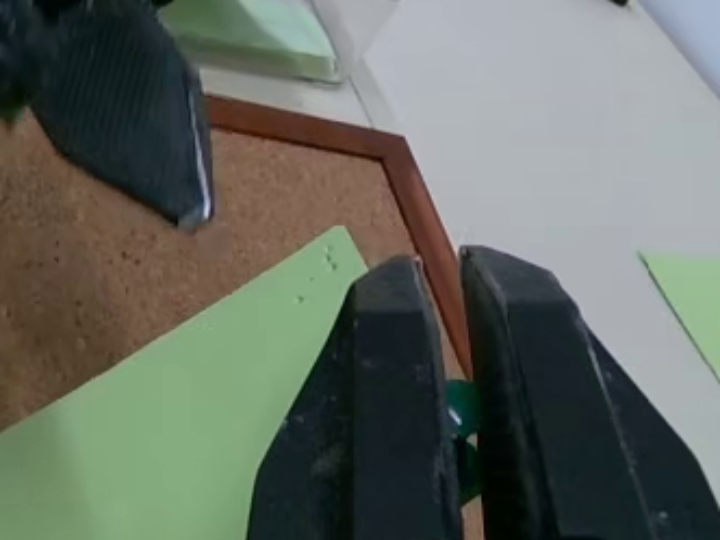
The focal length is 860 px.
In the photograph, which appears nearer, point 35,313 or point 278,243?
point 35,313

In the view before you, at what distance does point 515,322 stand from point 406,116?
13.80 inches

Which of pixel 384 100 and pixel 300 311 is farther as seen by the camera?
pixel 384 100

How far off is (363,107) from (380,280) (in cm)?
32.5

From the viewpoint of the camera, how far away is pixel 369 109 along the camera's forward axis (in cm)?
40.2

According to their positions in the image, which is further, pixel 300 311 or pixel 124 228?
pixel 124 228

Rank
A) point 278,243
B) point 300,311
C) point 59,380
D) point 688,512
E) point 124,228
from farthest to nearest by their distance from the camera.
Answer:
point 278,243, point 124,228, point 59,380, point 300,311, point 688,512

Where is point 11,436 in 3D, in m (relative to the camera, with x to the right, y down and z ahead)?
(-0.072, 0.035, 0.181)

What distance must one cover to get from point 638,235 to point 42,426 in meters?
0.364

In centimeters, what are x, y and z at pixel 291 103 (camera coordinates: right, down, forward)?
(-3.0, -7.3, 37.1)

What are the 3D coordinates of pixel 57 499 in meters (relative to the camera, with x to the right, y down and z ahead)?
(-0.055, 0.041, 0.158)

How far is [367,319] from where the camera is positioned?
7.9cm

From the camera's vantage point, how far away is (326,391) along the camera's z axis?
76 mm

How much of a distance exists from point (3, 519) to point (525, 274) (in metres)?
0.119

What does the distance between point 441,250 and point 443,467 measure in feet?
0.899

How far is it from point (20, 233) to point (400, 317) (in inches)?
7.57

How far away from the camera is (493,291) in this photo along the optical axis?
8.5 cm

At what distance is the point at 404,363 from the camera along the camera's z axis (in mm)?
74

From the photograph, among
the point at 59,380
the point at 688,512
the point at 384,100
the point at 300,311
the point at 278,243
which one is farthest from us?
the point at 384,100

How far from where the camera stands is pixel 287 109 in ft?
1.200

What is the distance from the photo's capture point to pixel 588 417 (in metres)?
0.068

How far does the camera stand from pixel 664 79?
66.8 cm

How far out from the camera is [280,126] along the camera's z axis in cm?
33.7
